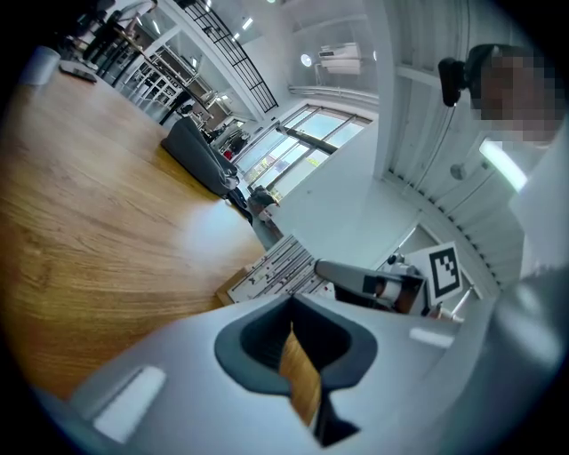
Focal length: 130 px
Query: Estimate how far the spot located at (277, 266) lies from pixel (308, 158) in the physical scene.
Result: approximately 13.0 feet
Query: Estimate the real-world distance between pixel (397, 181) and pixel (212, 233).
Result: approximately 10.0 feet
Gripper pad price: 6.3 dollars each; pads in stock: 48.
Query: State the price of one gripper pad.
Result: One gripper pad costs 6.3 dollars.
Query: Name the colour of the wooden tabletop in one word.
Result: Brown
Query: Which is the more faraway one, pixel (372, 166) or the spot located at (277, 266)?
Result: pixel (372, 166)
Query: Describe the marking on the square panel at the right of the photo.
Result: It has a blocky black-and-white pattern like a fiducial marker.
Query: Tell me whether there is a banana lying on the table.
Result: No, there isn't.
